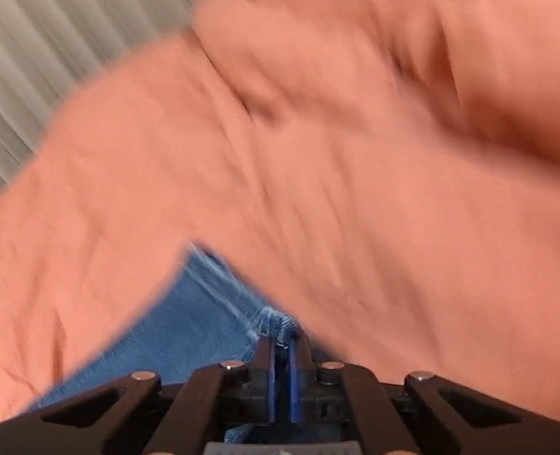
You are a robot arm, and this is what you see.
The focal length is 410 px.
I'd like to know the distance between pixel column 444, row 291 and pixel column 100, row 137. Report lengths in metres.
0.447 metres

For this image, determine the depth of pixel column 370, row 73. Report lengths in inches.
10.2 inches

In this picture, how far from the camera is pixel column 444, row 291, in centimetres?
13.2 centimetres

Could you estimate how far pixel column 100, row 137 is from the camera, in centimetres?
45.7 centimetres

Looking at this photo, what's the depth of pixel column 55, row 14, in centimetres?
109.4 centimetres

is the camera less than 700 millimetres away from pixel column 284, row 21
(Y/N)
Y

